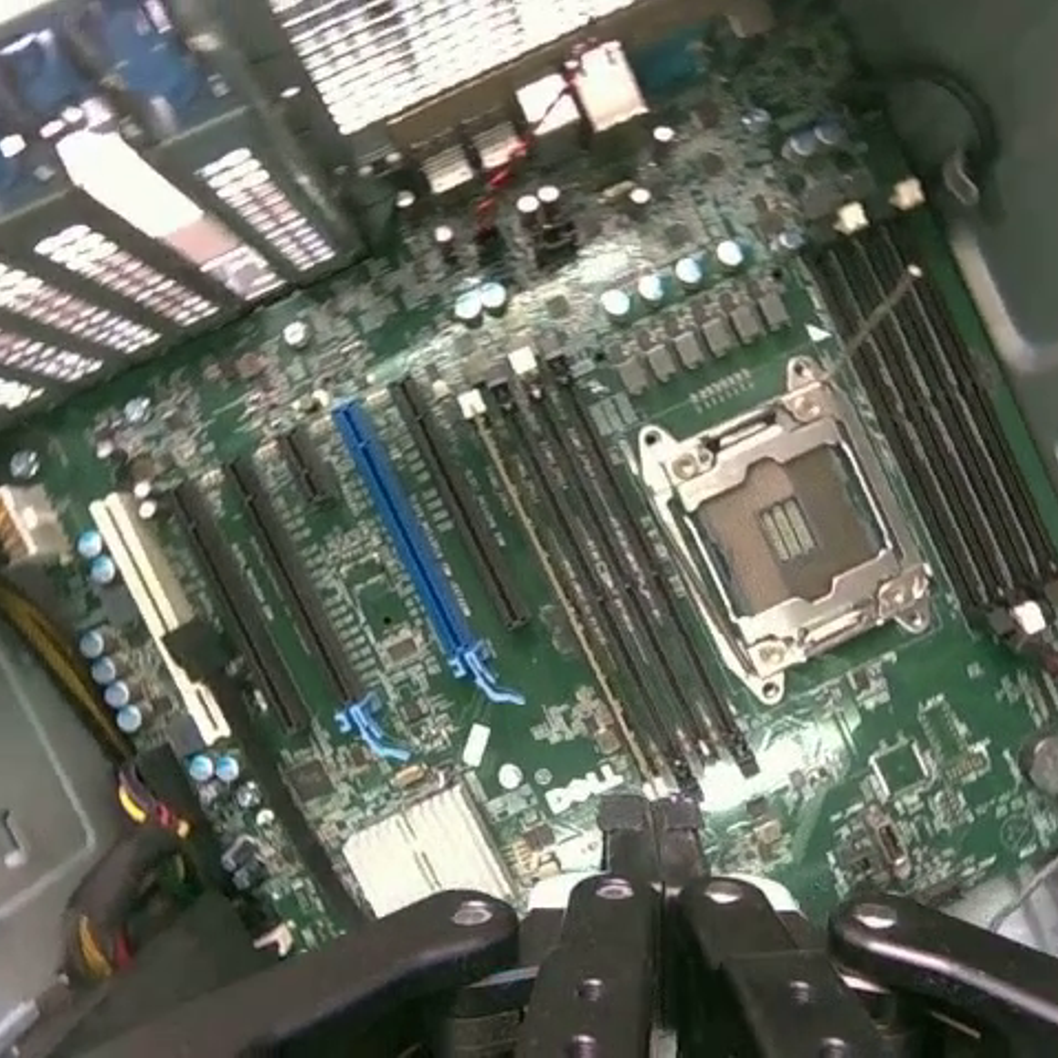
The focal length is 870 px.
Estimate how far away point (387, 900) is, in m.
0.286
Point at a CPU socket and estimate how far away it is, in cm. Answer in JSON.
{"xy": [780, 515], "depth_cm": 29.5}
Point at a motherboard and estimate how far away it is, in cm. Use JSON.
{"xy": [637, 482], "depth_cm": 29.4}
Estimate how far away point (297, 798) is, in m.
0.294
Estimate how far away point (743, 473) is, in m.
0.289
